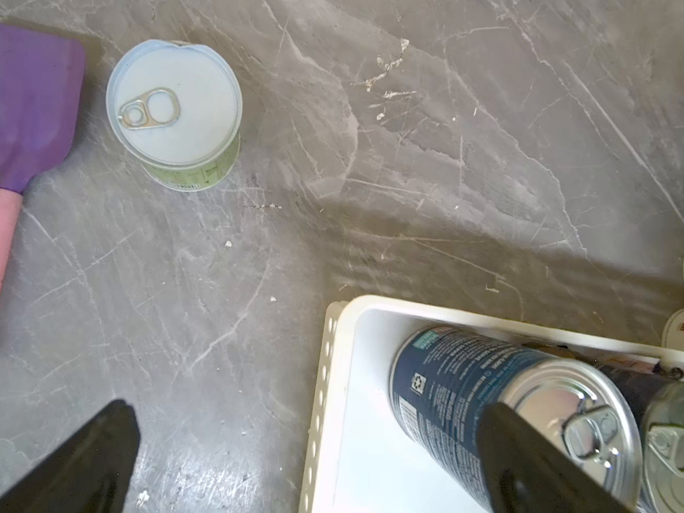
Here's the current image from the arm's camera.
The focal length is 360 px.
Seen from the wrist camera, the basket at pixel x=363, y=475 is offset from the fingertips by five centimetres to the right.
Counting only the direction the gripper points, the green-labelled can at pixel x=174, y=111 is ahead of the jaw tips by fifteen centimetres.
To center the green-labelled can at pixel x=174, y=111 on the tool axis, the gripper moves seven centimetres to the left and four centimetres up.
Measured along the approach axis, the fingertips are short of the basket at pixel x=363, y=475 by nine centimetres.
To aim directly at the basket at pixel x=363, y=475, the end effector must shift, in its own camera frame, down.
